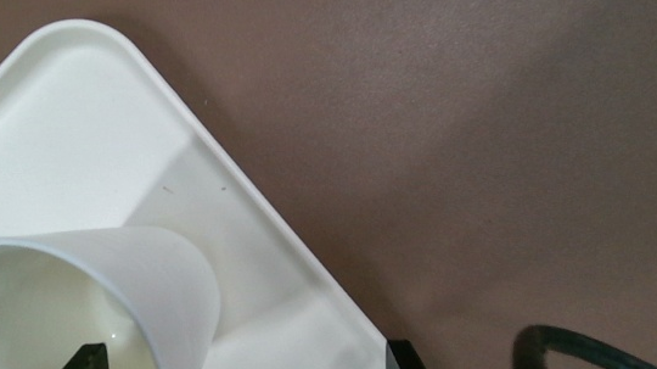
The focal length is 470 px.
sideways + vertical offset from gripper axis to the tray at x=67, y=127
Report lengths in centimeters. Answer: Shift 7.5 cm left and 7.6 cm up.
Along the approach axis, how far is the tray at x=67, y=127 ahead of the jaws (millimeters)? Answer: About 38 mm, forward only.
